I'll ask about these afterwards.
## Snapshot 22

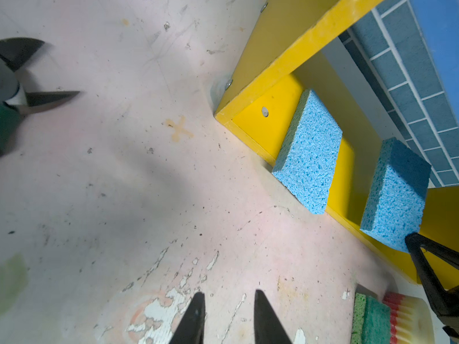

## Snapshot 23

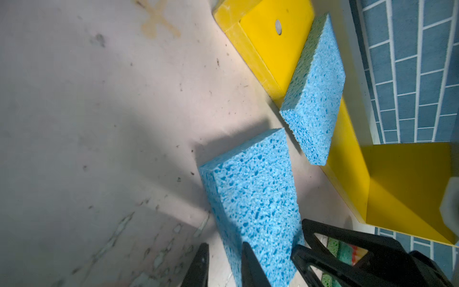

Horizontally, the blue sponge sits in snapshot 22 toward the right.
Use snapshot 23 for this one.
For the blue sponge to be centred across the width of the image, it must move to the left.
